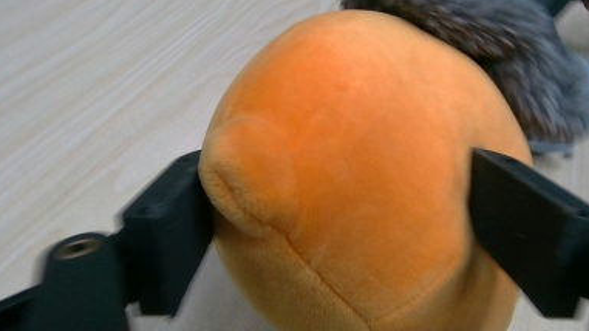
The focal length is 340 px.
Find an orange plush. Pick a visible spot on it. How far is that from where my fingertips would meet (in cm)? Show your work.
Where the fingertips would meet: pixel (340, 167), depth ≈ 11.4 cm
Orange plush: pixel (359, 110), depth ≈ 8.7 cm
Forward = object depth − fingertip depth = 8.7 − 11.4 = -2.7 cm
Right of the fingertips ≈ 0.3 cm
Down from the fingertips ≈ -1.6 cm
Distance = √(forward² + right² + down²) = √((-2.7)² + 0.3² + (-1.6)²) = 3.2 cm
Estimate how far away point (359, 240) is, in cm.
8.4
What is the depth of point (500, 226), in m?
0.080
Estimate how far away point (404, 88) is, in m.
0.091
